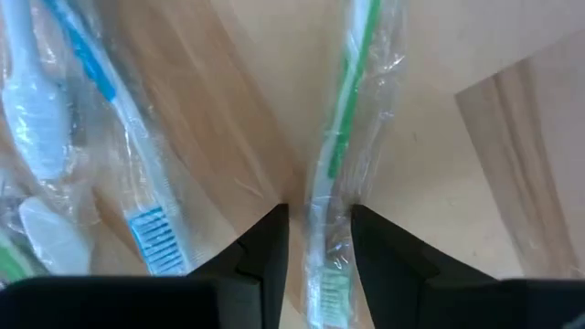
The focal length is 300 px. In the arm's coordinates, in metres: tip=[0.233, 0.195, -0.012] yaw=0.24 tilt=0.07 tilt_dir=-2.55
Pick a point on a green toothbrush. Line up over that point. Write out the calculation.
Green toothbrush: pixel (330, 274)
Where the gripper would land: (319, 215)
Gap right in the picture ≈ 0.005 m
Gap up in the picture ≈ -0.028 m
Picture right, in the arm's axes = (cos(yaw), sin(yaw)) = (cos(0.24), sin(0.24)) = (0.971, 0.238)
Picture up, in the arm's axes = (-sin(yaw), cos(yaw)) = (-0.238, 0.971)
Move = gap right × picture right + gap up × picture up = 0.005 × (0.971, 0.238) + (-0.028) × (-0.238, 0.971) = (0.012, -0.026) m
Goal = tip + move = (0.233, 0.195) + (0.012, -0.026) = (0.245, 0.169) m
Length of the move = √(0.012² + (-0.026)²) = 0.029 m
Lined up before moving (within 0.02 m)? 0.029 ≥ 0.02, so no
